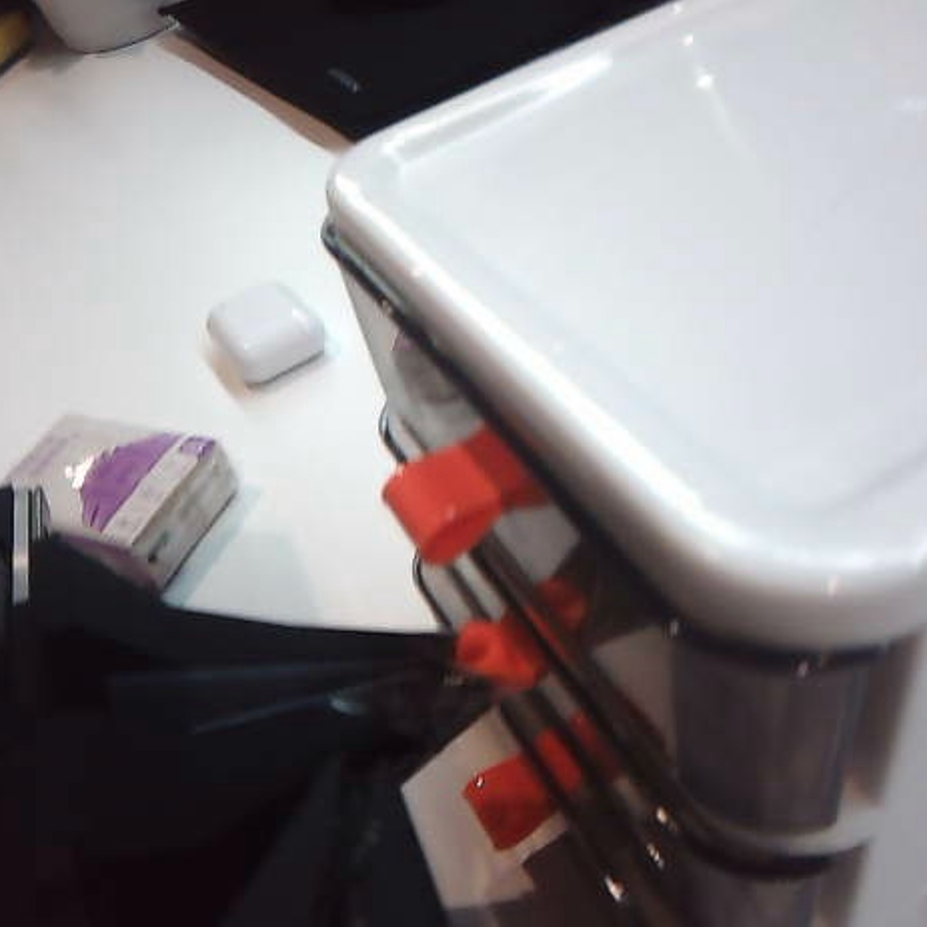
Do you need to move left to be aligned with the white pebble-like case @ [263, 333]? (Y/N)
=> Y
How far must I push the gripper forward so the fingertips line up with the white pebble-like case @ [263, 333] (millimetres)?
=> 293
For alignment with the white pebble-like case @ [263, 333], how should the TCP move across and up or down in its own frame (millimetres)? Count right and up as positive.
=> (-76, -81)
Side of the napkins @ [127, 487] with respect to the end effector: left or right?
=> left
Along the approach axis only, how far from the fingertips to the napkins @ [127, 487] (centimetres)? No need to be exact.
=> 20
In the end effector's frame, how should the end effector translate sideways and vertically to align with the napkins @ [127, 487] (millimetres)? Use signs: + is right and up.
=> (-107, -98)
